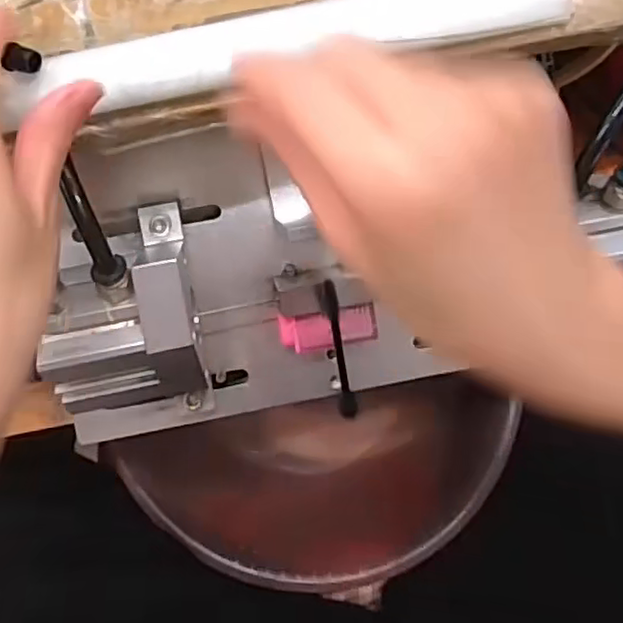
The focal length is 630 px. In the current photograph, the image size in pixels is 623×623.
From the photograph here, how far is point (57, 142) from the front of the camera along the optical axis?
0.20 meters

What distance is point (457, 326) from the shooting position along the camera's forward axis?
17.3 cm

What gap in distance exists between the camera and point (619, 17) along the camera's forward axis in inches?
9.55

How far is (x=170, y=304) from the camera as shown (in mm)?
264

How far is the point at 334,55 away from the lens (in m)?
0.15

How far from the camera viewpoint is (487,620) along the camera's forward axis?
0.49m

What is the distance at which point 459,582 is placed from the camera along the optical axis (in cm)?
50.1

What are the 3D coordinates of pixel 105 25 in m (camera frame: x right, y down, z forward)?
(-0.085, -0.119, 0.234)

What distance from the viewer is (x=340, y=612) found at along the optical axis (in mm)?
481

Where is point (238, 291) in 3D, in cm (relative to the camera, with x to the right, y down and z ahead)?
(-4.0, -1.6, 33.6)

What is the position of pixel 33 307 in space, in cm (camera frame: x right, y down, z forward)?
(-8.7, -0.4, 19.5)

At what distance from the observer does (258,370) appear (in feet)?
1.15
